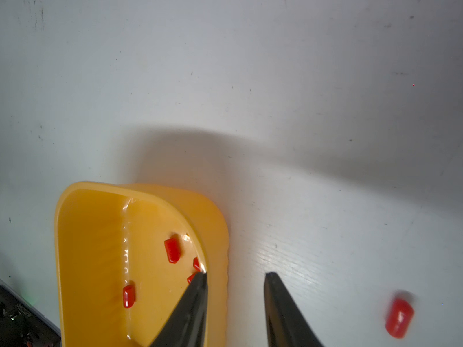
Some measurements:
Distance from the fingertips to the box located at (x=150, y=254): 0.16 m.
